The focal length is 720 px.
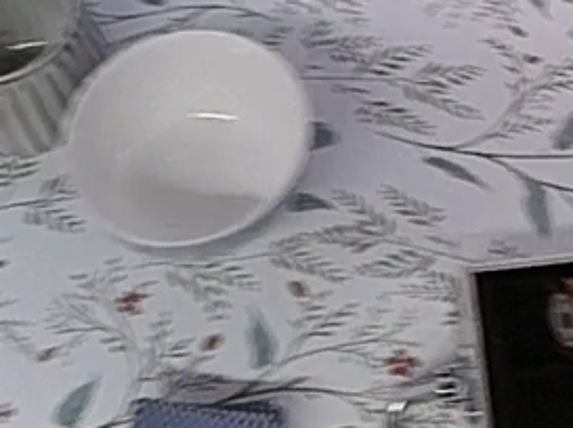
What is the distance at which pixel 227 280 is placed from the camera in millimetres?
360

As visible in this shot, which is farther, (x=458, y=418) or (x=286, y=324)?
(x=286, y=324)

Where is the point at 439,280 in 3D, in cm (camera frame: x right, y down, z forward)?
(7.7, 3.4, 35.5)

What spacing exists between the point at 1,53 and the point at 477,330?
11.70 inches

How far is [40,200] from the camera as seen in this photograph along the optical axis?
15.16 inches

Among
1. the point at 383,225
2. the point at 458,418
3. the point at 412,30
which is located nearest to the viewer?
the point at 458,418

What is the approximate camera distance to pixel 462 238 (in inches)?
14.32

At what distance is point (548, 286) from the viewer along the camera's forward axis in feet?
1.054

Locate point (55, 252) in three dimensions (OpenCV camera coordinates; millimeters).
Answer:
(-123, 22, 370)

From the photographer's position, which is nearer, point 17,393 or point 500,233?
point 17,393

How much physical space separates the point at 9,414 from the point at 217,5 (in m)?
0.278

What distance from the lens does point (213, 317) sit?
1.152ft

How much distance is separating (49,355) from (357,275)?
16.1 cm

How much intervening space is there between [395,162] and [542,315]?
0.118m

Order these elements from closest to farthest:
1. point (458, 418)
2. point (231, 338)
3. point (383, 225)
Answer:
1. point (458, 418)
2. point (231, 338)
3. point (383, 225)

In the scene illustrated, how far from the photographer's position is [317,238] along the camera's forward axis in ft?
1.208

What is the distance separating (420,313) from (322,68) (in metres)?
0.159

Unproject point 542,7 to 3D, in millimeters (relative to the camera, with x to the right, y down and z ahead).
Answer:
(168, -131, 432)

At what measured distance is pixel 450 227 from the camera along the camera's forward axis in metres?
0.367

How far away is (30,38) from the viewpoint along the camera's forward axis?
0.383 m

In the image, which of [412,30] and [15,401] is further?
[412,30]

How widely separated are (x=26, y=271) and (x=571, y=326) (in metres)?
0.275

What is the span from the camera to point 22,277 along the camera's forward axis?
1.195 feet
